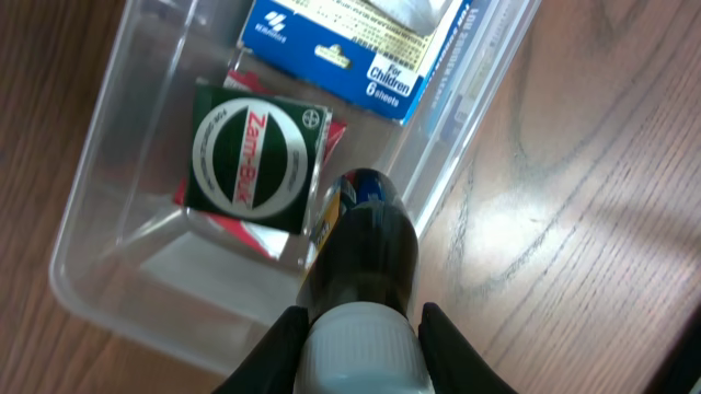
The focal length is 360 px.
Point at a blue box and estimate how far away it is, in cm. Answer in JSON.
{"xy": [332, 42], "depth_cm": 18.8}
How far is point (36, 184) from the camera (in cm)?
23.4
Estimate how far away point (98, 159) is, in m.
0.232
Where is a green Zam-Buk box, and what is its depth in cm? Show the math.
Pixel: (259, 140)
Edge pixels: (193, 147), (316, 171)
Size in the image = √((316 − 193)² + (171 − 147)²) = 125 px
True size ≈ 5.9 cm
Depth = focal length × true size / size in the image = 360 × 5.9 / 125 = 17.0 cm
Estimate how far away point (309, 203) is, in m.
0.170
